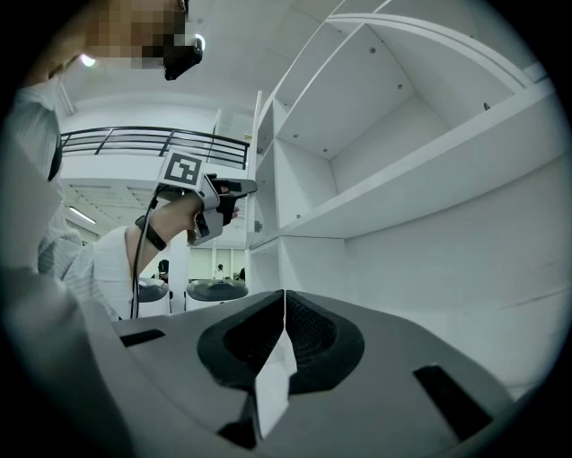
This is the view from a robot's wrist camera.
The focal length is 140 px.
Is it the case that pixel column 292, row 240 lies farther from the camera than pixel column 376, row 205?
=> yes
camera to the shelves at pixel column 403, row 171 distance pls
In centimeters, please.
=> approx. 9.5 cm
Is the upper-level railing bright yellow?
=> No, the railing is black.
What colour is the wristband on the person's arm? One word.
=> Black
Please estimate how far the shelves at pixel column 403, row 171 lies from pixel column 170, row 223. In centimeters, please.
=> approx. 32.3 cm
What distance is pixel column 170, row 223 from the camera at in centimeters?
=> approx. 19.1 cm
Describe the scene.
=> A wide fisheye view shows a gripper's dark jaws in the foreground holding a thin white piece, with an empty white shelving unit on the right. On the left, a person in a light top reaches towards the shelves with a hand-held device bearing a square black-and-white marker. Behind them is a bright indoor space with a railed upper level.
